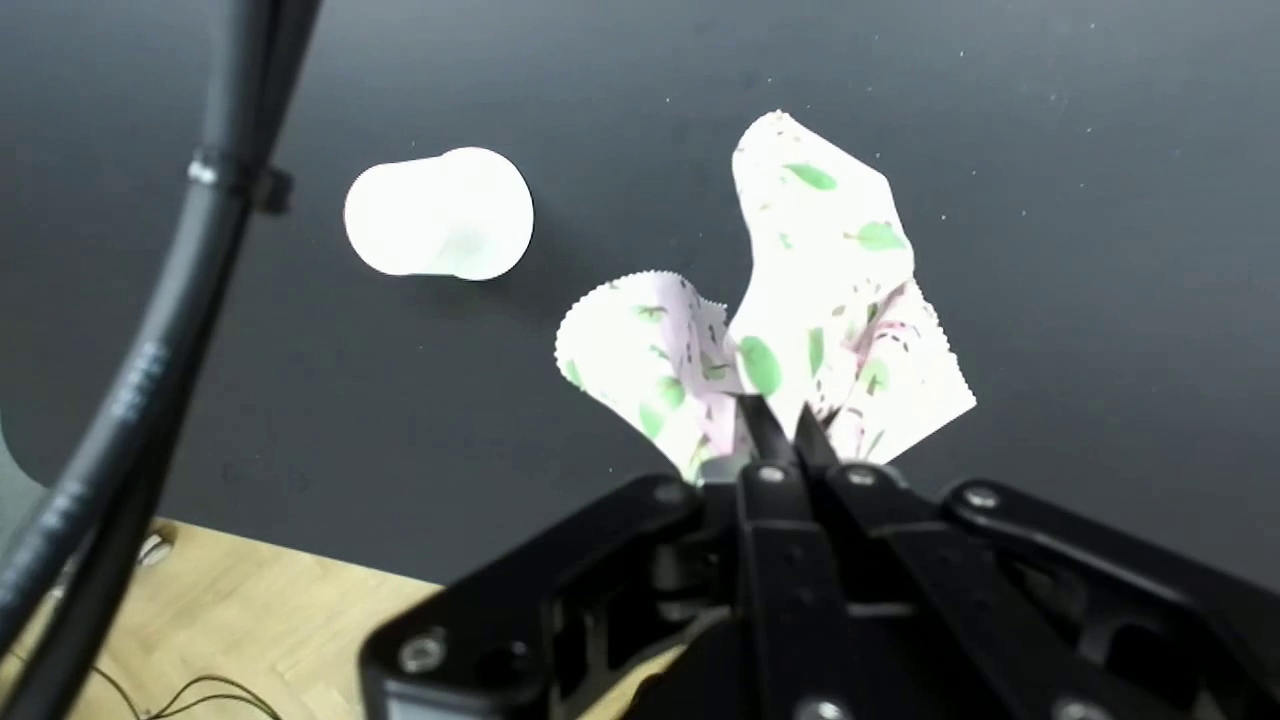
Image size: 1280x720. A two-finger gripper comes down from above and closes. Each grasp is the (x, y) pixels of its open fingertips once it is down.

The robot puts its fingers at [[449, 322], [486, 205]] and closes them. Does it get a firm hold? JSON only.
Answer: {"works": false, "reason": "slips"}

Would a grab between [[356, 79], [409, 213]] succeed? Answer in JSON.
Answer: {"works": false, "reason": "finger_hits_object"}

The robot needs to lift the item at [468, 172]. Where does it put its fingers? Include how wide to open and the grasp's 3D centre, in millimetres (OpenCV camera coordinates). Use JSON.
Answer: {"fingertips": [[415, 293], [421, 140]], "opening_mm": 89, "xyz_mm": [-133, -86, 435]}

